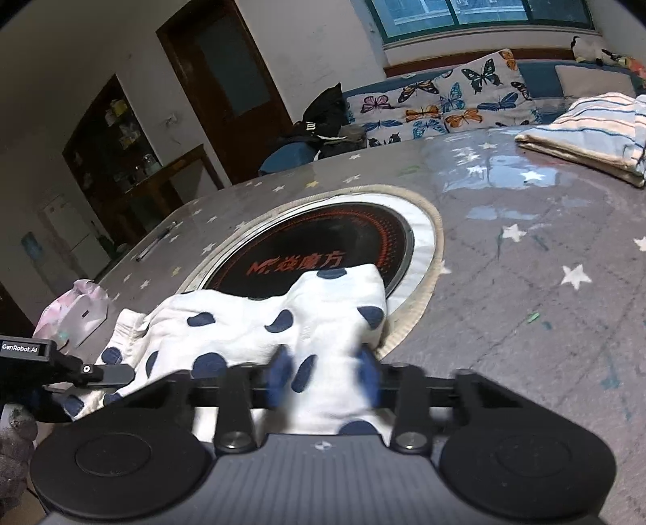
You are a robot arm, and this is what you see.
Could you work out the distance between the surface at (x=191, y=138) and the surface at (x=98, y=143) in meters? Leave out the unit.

1.94

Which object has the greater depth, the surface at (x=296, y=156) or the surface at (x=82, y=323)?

surface at (x=296, y=156)

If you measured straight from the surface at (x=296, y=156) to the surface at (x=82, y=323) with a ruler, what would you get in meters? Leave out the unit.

1.31

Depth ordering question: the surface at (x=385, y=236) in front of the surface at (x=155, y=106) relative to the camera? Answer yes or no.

yes

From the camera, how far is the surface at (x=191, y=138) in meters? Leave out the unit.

2.50

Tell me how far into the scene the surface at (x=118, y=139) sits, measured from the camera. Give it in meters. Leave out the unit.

2.84

